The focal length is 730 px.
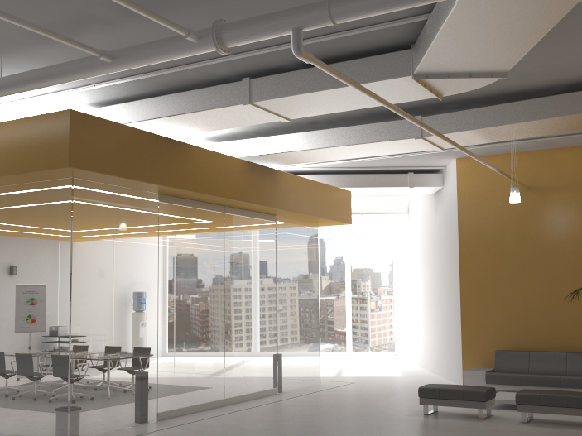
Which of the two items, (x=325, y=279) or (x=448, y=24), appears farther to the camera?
(x=325, y=279)

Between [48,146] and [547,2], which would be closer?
[547,2]

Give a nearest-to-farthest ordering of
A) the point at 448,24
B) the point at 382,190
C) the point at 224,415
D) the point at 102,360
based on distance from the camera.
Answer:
1. the point at 448,24
2. the point at 102,360
3. the point at 224,415
4. the point at 382,190

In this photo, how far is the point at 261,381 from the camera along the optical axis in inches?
508

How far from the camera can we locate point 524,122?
9888 millimetres

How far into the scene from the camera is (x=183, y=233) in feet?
36.7

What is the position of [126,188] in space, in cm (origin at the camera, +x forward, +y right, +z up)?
(1011, -228, 41)

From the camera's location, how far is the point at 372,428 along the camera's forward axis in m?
9.75

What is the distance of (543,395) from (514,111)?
388cm

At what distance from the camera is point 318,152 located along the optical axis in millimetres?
11650

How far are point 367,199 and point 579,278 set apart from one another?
8065 millimetres

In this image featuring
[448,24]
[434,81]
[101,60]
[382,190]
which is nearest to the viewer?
[448,24]

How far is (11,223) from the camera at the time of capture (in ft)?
31.8

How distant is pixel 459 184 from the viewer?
14722 mm

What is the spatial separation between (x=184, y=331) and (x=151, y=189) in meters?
2.29

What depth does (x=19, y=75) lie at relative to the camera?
304 inches

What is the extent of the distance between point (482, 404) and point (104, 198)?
6.02 meters

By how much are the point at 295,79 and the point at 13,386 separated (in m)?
5.36

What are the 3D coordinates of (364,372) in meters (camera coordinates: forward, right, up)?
(17.19, 1.72, -3.63)

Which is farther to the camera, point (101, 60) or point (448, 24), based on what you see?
point (101, 60)

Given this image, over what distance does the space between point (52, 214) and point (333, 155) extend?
4.61 meters

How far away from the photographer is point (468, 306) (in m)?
14.4

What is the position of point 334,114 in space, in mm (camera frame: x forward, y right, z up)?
(11153, 659, 1561)
